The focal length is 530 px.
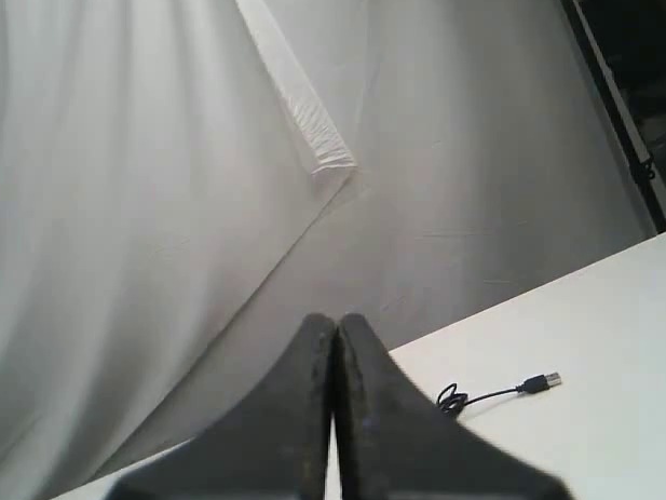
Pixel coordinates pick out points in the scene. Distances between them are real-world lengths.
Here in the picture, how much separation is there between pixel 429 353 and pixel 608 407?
22.9 centimetres

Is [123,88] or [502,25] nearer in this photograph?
[502,25]

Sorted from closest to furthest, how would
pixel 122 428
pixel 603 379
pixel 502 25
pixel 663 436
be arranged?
1. pixel 663 436
2. pixel 603 379
3. pixel 502 25
4. pixel 122 428

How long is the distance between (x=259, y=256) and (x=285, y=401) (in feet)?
3.32

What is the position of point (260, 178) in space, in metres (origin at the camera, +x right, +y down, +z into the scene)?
(-0.143, -0.141, 1.047)

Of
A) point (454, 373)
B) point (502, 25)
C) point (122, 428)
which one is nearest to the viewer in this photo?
point (454, 373)

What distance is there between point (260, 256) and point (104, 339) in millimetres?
390

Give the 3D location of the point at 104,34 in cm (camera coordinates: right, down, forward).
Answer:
(-44.8, -42.3, 103.2)

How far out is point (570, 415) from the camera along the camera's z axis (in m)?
0.43

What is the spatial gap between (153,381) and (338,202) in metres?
0.56

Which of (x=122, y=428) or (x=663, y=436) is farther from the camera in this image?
(x=122, y=428)

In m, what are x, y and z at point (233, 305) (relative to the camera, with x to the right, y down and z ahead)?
(-0.207, 0.114, 1.111)

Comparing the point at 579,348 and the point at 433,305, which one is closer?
the point at 579,348

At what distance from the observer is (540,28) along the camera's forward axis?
858 mm

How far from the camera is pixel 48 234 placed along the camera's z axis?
1.11 metres

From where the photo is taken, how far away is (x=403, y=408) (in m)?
0.08

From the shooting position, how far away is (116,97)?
1056mm

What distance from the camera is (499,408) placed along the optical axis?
1.558ft

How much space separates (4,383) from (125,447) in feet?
0.97

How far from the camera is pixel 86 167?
42.59 inches

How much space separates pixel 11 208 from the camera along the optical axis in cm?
109.8

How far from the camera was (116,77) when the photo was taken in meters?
1.05

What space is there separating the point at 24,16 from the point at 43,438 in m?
0.89
